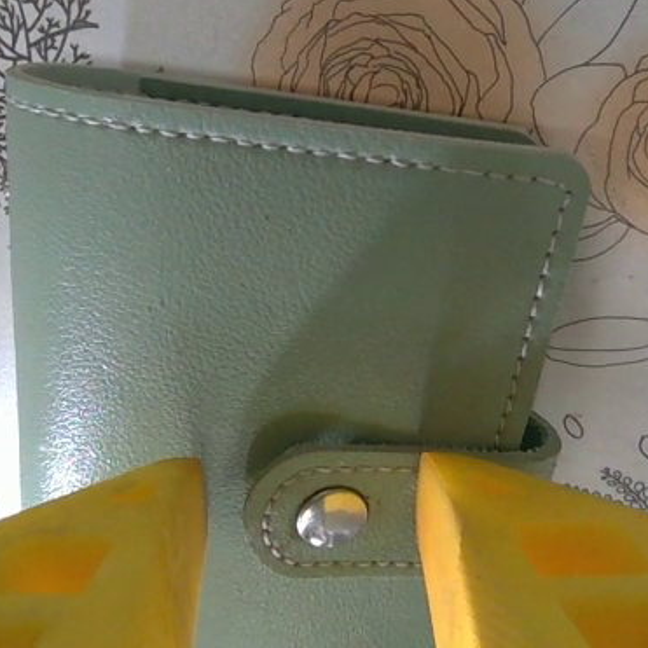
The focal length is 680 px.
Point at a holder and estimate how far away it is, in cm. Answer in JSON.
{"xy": [264, 282], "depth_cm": 8.5}
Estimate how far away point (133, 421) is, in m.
0.093
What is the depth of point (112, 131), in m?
0.081
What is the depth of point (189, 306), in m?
0.087
